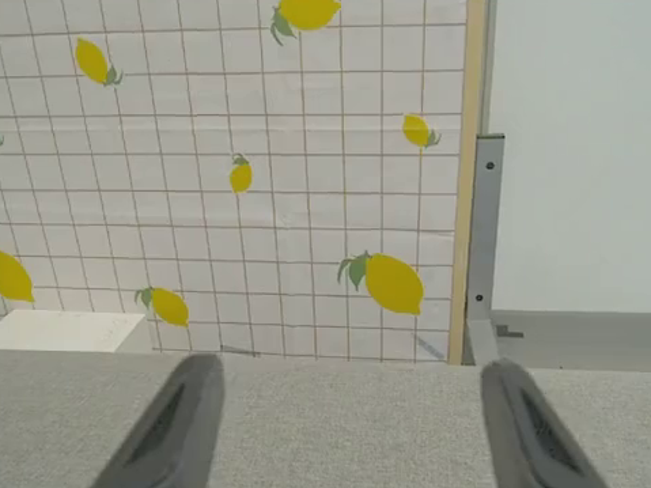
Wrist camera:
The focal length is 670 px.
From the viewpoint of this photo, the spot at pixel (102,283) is 40 in away.
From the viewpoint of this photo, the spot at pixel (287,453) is 13 in away.
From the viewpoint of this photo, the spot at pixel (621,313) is 43 in away.
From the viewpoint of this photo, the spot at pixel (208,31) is 34 in away.
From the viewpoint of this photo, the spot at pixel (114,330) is 39 in away.
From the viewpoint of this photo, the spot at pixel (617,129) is 39 in away.
